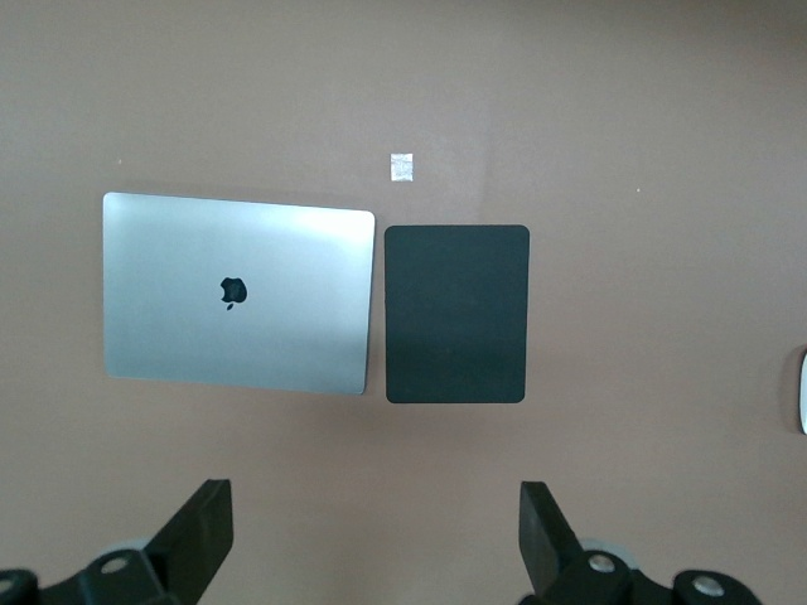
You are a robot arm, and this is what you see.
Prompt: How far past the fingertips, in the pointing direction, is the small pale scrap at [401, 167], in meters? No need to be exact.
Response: 0.39 meters

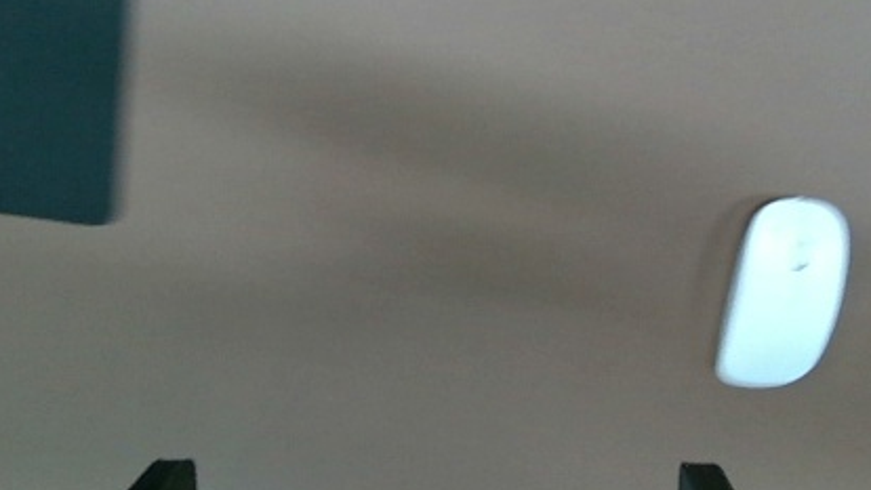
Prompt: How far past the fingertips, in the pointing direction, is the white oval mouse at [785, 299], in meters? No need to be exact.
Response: 0.27 meters

